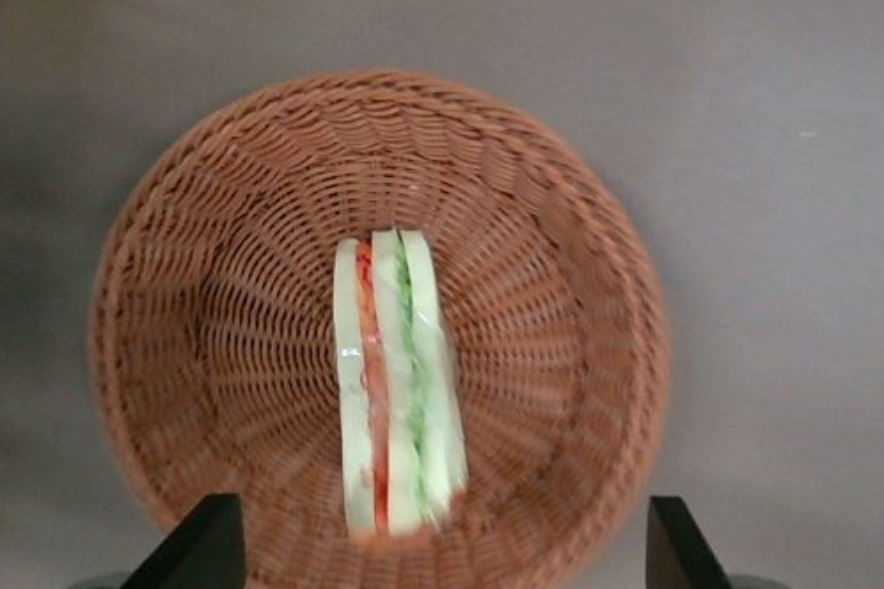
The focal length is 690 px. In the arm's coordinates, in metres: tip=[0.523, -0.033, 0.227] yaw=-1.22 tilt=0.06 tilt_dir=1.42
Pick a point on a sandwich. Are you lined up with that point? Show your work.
Sandwich: at (394, 385)
Where the gripper would land: (498, 330)
Gap right in the image ~ -0.041 m
Gap up in the image ~ -0.011 m
Image right, in the arm's axes = (cos(yaw), sin(yaw)) = (cos(-1.22), sin(-1.22)) = (0.344, -0.939)
Image up, in the arm's axes = (-sin(yaw), cos(yaw)) = (0.939, 0.344)
Move = gap right * image right + gap up * image up = -0.041 * (0.344, -0.939) + (-0.011) * (0.939, 0.344) = (-0.024, 0.035) m
Goal = tip + move = (0.523, -0.033) + (-0.024, 0.035) = (0.499, 0.002) m
Length of the move = sqrt((-0.024)**2 + 0.035**2) = 0.042 m
Lined up (within 0.02 m)? 0.042 >= 0.02, so no
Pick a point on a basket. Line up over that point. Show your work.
Basket: at (194, 364)
Where the gripper would land: (498, 330)
Gap right in the image ~ -0.173 m
Gap up in the image ~ -0.021 m
Image right, in the arm's axes = (cos(yaw), sin(yaw)) = (cos(-1.22), sin(-1.22)) = (0.344, -0.939)
Image up, in the arm's axes = (-sin(yaw), cos(yaw)) = (0.939, 0.344)
Move = gap right * image right + gap up * image up = -0.173 * (0.344, -0.939) + (-0.021) * (0.939, 0.344) = (-0.079, 0.155) m
Goal = tip + move = (0.523, -0.033) + (-0.079, 0.155) = (0.444, 0.122) m
Length of the move = sqrt((-0.079)**2 + 0.155**2) = 0.174 m
Lined up to begin with (within 0.02 m)? 0.174 >= 0.02, so no
